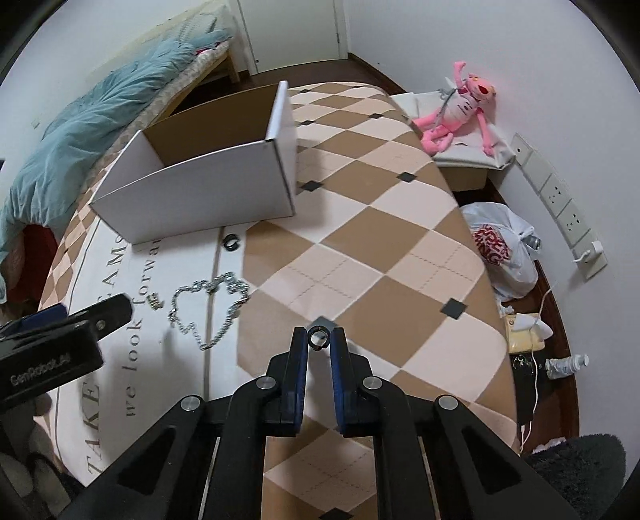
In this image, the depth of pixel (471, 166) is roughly 565 mm.
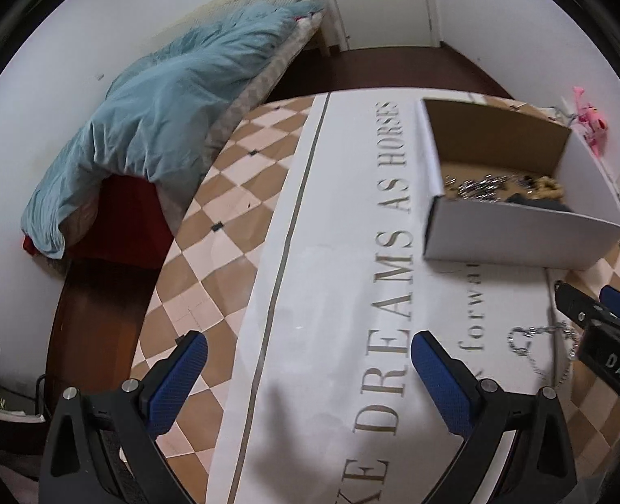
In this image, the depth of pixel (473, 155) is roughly 197 mm.
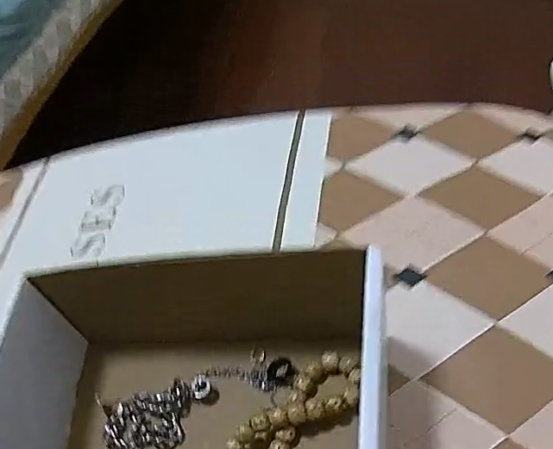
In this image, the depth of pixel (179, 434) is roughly 246 mm.
